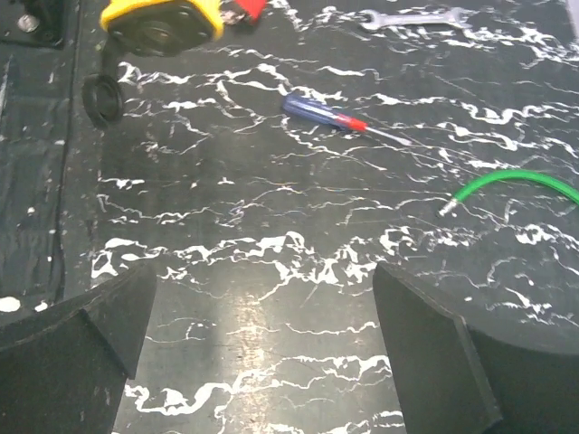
Question: does the surface at <255, 179> exceed 900 mm in distance from the camera
Return a boolean.
Answer: false

Question: does the surface at <326, 352> exceed 900 mm in distance from the camera
Return a boolean.
Answer: false

Question: does the surface at <138, 47> exceed 300 mm in distance from the camera
Return a boolean.
Answer: false

Question: does the surface at <346, 96> exceed 200 mm in distance from the camera
Return a boolean.
Answer: true

Question: does the surface at <447, 262> exceed 1000 mm in distance from the camera
Return a boolean.
Answer: false

Question: does the surface at <565, 203> exceed 900 mm in distance from the camera
Return a boolean.
Answer: false

Question: Judge whether the surface at <300, 160> lies more than 600 mm away from the camera. Return a boolean.
Answer: false

